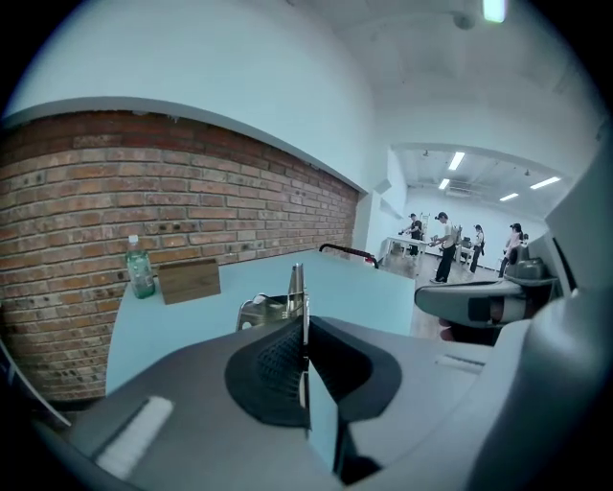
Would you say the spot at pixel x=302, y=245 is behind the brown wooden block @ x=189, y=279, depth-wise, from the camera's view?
yes

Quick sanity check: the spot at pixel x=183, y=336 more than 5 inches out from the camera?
yes

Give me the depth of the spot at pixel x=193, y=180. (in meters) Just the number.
0.495

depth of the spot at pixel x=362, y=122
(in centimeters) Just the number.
121.8

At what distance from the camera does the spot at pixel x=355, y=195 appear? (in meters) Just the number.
1.693

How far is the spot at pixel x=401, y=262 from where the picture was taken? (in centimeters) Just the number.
377.3

